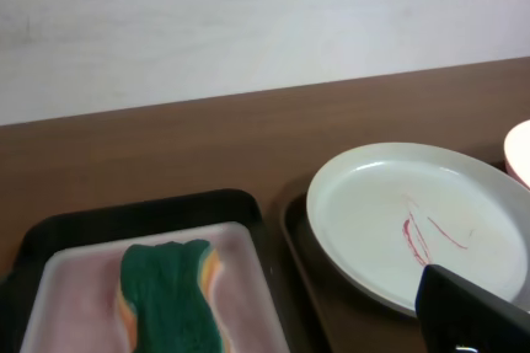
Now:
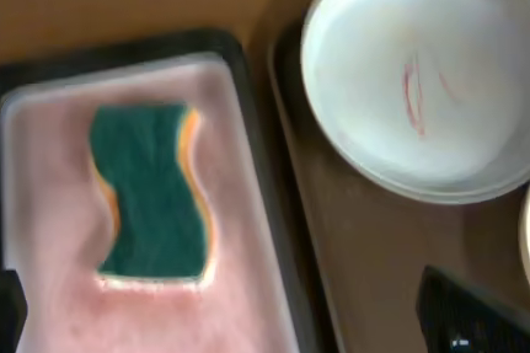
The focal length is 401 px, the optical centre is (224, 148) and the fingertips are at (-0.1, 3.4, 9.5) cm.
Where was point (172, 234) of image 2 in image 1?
[189, 351]
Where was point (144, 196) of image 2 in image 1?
[164, 313]
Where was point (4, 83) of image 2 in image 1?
[57, 230]
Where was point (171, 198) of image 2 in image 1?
[190, 321]
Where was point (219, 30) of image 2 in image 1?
[237, 190]
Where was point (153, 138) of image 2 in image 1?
[177, 269]
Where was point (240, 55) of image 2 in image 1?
[258, 222]
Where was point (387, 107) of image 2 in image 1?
[396, 252]
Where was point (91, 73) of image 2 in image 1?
[129, 234]
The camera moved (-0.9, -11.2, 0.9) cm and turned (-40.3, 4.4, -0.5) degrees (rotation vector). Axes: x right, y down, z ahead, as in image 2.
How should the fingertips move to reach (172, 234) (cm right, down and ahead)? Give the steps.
Same point in image 1: (189, 351)
Lens distortion: small
Corrected for the turn = (189, 351) rotated by (40.3, -4.4, 0.5) degrees = (160, 52)
Disparity in y = 52 - 234 = -182 px
Pixels from centre = 52 - 148 = -96 px
Depth = (focal length * move down - pixels from centre * move ahead) / disparity = (401 * (-11.2) - (-96) * 0.9) / (-182) = (-4491.2 - (-86.4)) / (-182) = -4404.8 / (-182) = 24.2 cm
Right of the camera = (x - centre x) * depth / focal length = (172 - 224) * 24.2 / 401 = -3.1 cm
Down from the camera = (y - centre y) * depth / focal length = (234 - 148) * 24.2 / 401 = 5.2 cm
Offset = (right, down, depth) - fingertips = (-3.1, 5.2, 24.2) - (-0.1, 3.4, 9.5) = (-3.0, 1.8, 14.7) cm
Is that point where the fingertips would close? no
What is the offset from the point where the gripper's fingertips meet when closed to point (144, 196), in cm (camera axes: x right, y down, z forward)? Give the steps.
Same point in image 1: (164, 313)
Lens distortion: small
Corrected for the turn = (164, 313) rotated by (40.3, -4.4, 0.5) degrees = (133, 18)
Disparity in y = 18 - 196 = -178 px
Pixels from centre = 18 - 148 = -130 px
Depth = (focal length * move down - pixels from centre * move ahead) / disparity = (401 * (-11.2) - (-130) * 0.9) / (-178) = (-4491.2 - (-117)) / (-178) = -4374.2 / (-178) = 24.6 cm
Right of the camera = (x - centre x) * depth / focal length = (144 - 224) * 24.6 / 401 = -4.9 cm
Down from the camera = (y - centre y) * depth / focal length = (196 - 148) * 24.6 / 401 = 2.9 cm
Offset = (right, down, depth) - fingertips = (-4.9, 2.9, 24.6) - (-0.1, 3.4, 9.5) = (-4.8, -0.5, 15.1) cm
Is that point where the fingertips would close? no
